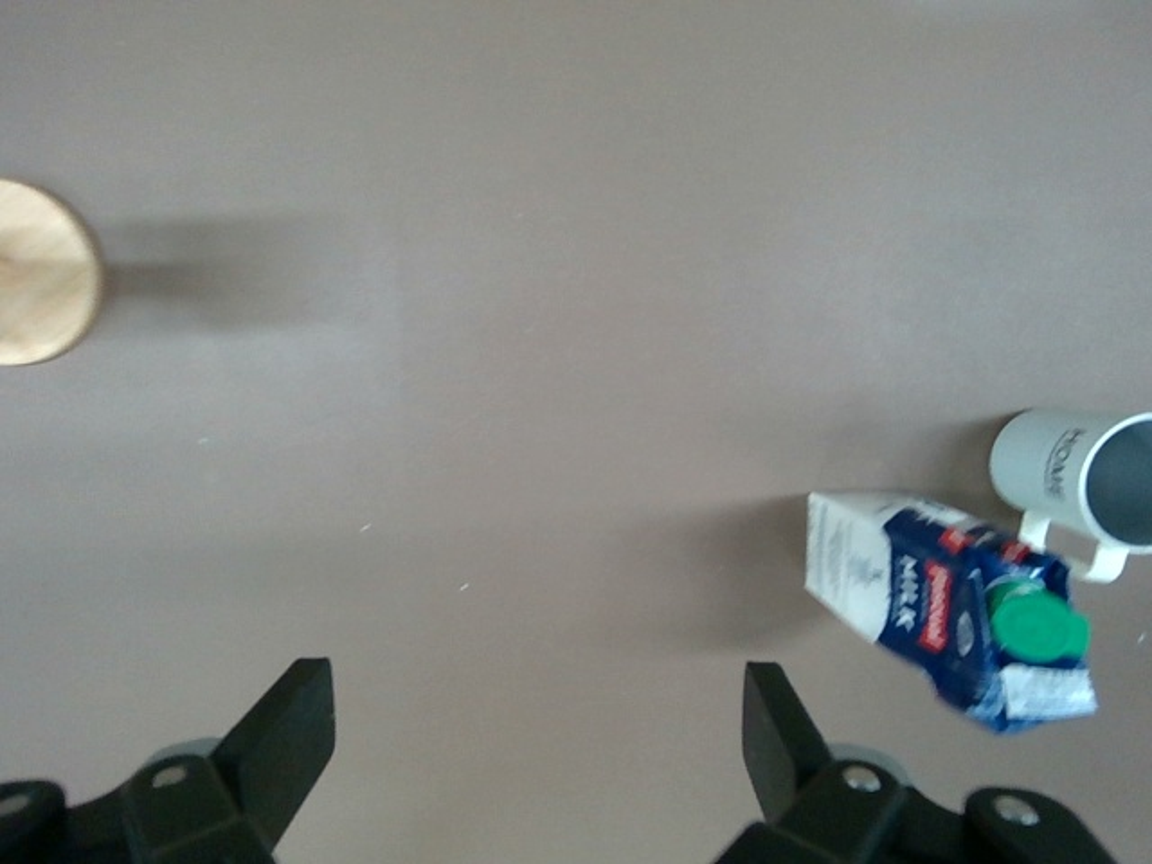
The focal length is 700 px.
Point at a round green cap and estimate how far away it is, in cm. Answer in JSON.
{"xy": [1037, 629], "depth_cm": 30.0}
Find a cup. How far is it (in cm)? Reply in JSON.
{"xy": [1073, 468], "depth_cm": 41.0}
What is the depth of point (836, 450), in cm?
50.0
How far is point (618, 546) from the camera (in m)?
0.51
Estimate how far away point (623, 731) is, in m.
0.52
